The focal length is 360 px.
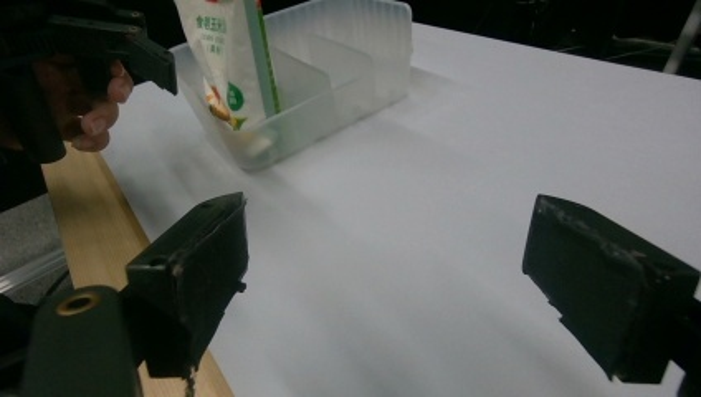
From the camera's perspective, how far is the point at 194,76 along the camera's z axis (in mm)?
385

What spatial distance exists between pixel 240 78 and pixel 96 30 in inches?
4.14

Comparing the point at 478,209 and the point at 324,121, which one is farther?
the point at 324,121

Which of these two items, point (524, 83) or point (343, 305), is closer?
point (343, 305)

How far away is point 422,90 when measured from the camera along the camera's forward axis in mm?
420

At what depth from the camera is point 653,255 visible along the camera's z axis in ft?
0.202

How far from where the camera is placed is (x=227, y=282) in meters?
0.078

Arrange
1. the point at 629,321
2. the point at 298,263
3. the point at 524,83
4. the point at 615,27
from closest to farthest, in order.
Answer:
the point at 629,321, the point at 298,263, the point at 524,83, the point at 615,27

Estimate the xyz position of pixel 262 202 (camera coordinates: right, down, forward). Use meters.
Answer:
(-0.076, 0.003, 0.313)

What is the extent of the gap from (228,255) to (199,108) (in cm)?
30.4

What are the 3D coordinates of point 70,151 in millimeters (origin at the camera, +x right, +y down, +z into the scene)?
(-340, -59, 434)

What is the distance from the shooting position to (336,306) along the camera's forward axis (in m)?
0.228

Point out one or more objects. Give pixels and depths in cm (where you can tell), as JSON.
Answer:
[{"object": "pouch", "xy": [230, 57], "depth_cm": 29.4}, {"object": "bin", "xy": [331, 75]}]

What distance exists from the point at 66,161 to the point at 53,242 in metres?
0.875

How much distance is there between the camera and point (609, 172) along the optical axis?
11.11 inches

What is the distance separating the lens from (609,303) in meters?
0.067

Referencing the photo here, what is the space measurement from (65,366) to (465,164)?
0.305 m

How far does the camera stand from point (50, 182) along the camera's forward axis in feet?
1.275
